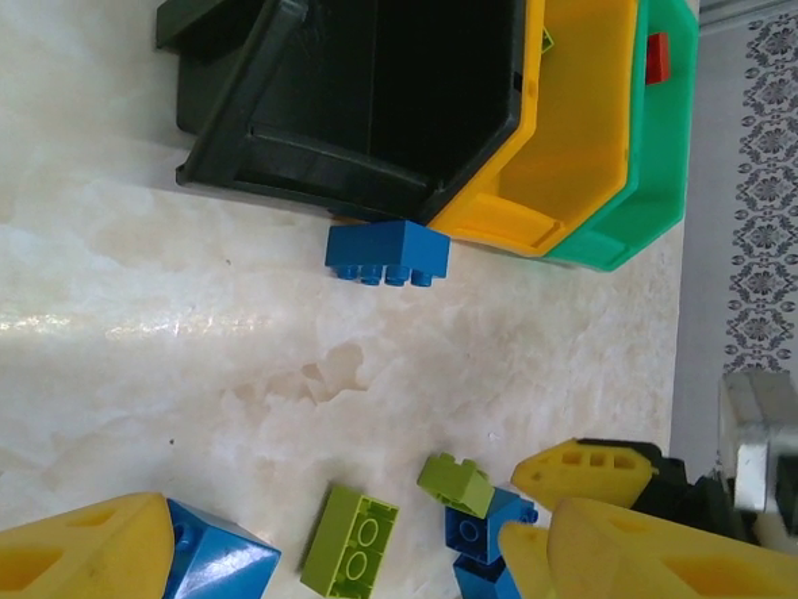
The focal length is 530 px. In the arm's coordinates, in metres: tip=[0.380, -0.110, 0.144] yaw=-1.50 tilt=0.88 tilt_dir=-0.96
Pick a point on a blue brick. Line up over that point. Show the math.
Blue brick: pixel (388, 252)
Going straight down, the gripper lands at: (91, 414)
Error right in the image ≈ 0.105 m
Error up in the image ≈ 0.060 m
Image right, in the arm's axes = (cos(yaw), sin(yaw)) = (cos(-1.50), sin(-1.50)) = (0.071, -0.997)
Image up, in the arm's axes = (-sin(yaw), cos(yaw)) = (0.997, 0.071)
Move = error right * image right + error up * image up = 0.105 * (0.071, -0.997) + 0.060 * (0.997, 0.071) = (0.067, -0.100) m
Target = tip + move = (0.380, -0.110) + (0.067, -0.100) = (0.447, -0.210) m
Length of the move = sqrt(0.067^2 + (-0.100)^2) = 0.120 m
Lined up to begin with (within 0.02 m)? 0.120 >= 0.02, so no
